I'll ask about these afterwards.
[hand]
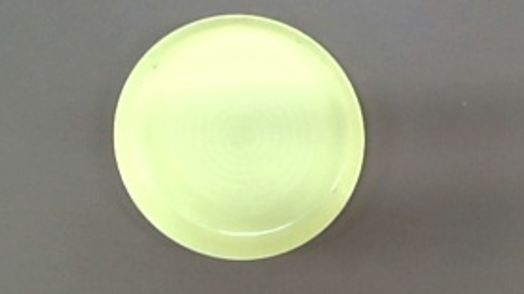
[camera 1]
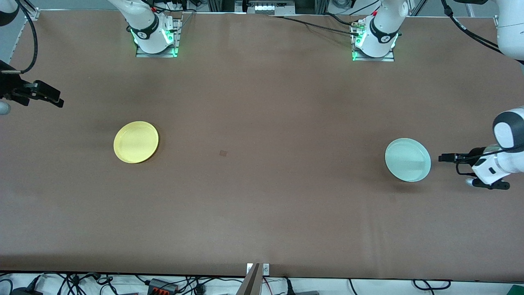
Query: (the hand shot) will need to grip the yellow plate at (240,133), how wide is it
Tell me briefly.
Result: 189 millimeters
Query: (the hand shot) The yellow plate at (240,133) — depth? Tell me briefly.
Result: Approximately 549 millimeters.
